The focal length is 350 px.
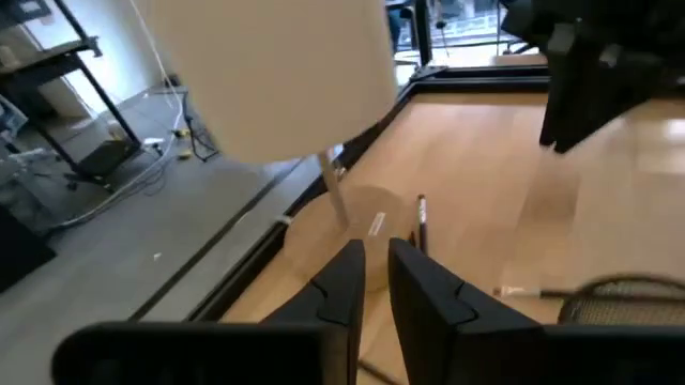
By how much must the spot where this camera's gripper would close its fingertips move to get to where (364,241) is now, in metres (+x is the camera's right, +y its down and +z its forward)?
(0.009, 0.027, 0.246)

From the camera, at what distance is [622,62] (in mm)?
229

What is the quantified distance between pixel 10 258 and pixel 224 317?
2.835 meters

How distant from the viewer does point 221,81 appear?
20.2 cm

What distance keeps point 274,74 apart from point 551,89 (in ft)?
0.713

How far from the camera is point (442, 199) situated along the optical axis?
0.426 meters

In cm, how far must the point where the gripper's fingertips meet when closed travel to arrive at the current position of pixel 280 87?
13.5

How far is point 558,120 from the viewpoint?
0.276 metres

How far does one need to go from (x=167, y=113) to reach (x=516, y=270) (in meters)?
4.401

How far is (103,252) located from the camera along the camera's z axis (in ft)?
7.628

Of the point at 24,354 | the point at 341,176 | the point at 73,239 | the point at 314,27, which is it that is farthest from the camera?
the point at 73,239

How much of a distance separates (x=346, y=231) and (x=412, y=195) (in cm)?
11.9

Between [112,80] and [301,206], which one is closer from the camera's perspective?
[301,206]

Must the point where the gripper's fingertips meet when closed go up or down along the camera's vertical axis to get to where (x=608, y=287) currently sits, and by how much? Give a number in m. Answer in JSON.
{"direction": "down", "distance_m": 0.031}

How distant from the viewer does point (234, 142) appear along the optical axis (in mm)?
228

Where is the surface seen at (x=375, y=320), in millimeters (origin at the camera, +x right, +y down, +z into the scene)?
(27, 115, 321)

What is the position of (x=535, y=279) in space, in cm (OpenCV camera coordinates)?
(17.2, 7.6, 31.1)

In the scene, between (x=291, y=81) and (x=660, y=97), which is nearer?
(x=291, y=81)

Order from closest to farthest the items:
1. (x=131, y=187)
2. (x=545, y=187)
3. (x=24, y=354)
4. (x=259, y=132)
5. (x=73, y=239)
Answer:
1. (x=259, y=132)
2. (x=545, y=187)
3. (x=24, y=354)
4. (x=73, y=239)
5. (x=131, y=187)

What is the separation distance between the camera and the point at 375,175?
1.638ft

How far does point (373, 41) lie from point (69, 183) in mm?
3984

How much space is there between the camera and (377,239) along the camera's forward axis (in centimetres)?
35.4

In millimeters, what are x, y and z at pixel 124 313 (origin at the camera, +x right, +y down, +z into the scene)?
(-1169, 624, 1816)

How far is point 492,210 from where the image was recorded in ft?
1.280

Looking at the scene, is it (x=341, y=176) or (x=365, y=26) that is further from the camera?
(x=341, y=176)

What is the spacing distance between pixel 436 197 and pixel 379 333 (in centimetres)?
18.9

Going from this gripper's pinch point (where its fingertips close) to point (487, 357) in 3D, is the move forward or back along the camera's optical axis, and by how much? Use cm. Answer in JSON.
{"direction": "back", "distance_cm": 6.3}
